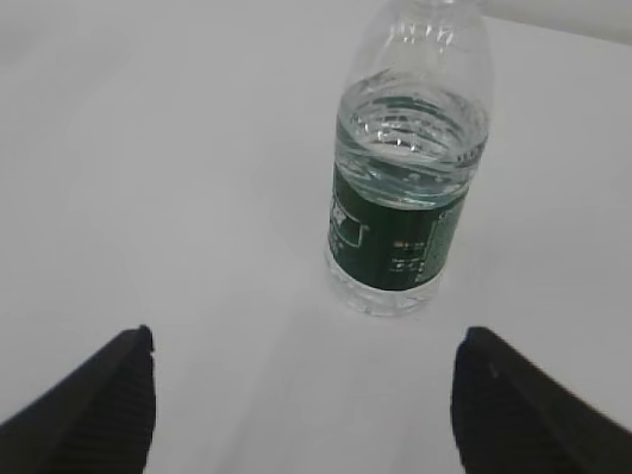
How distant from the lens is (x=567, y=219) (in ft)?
1.10

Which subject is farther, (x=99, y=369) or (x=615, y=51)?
(x=615, y=51)

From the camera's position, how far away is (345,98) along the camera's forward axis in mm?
223

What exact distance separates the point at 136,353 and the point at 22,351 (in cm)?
19.4

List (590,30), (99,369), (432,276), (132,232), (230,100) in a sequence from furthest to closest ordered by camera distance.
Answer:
(590,30)
(230,100)
(132,232)
(432,276)
(99,369)

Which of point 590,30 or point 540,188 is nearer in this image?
point 540,188

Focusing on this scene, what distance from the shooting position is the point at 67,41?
43.7 cm

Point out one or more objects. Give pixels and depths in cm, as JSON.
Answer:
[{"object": "bottle", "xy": [406, 188], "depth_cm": 22.3}]

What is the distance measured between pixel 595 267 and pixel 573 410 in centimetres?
25.1

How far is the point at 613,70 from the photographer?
439mm

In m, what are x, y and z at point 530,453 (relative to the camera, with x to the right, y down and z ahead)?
(0.032, 0.032, 0.089)

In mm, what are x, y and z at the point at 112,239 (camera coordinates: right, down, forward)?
(-109, 2, 313)

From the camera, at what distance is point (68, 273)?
0.975ft

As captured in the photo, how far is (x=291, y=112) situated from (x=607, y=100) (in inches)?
8.74

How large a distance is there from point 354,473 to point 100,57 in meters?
0.34

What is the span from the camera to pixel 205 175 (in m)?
0.35

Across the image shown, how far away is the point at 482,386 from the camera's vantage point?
10.6 centimetres

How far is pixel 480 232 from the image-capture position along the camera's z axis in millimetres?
328
